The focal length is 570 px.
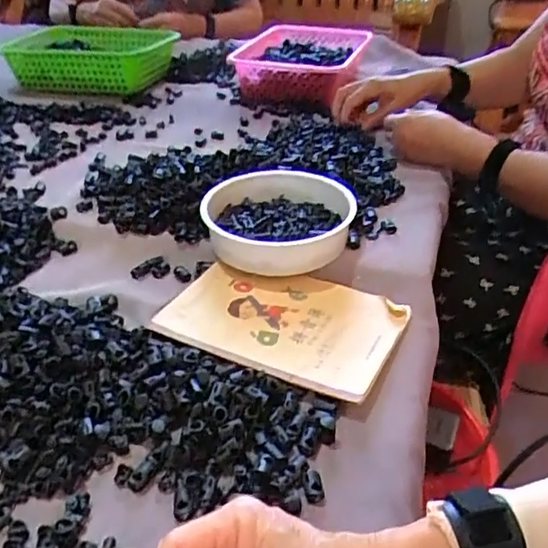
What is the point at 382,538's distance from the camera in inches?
12.09

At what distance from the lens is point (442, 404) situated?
0.694 m

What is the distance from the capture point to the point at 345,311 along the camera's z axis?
0.547m

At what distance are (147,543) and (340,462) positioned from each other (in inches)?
5.69

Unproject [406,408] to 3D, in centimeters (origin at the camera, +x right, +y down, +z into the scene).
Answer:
(10.8, 11.0, 46.5)

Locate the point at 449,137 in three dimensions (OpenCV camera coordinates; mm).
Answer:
(250, -195, 813)

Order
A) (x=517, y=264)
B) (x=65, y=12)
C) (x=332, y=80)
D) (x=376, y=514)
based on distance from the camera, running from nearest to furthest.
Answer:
1. (x=376, y=514)
2. (x=517, y=264)
3. (x=332, y=80)
4. (x=65, y=12)

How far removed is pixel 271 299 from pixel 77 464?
236mm

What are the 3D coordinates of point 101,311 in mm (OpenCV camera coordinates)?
(-161, 35, 533)

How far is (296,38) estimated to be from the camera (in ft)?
3.941

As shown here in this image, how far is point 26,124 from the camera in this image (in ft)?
3.039

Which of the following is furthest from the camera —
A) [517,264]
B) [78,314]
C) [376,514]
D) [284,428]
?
[517,264]

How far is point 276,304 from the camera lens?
21.78 inches

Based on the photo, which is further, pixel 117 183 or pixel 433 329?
pixel 117 183

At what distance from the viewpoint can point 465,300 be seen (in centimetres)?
79.4

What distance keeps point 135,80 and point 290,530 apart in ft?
3.017

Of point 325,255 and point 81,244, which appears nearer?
point 325,255

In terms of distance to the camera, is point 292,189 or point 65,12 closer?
point 292,189

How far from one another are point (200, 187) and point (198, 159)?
6.6cm

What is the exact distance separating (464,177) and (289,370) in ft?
1.720

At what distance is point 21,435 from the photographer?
1.354 ft

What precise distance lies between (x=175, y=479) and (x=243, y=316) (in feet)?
0.596

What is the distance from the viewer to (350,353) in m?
0.497
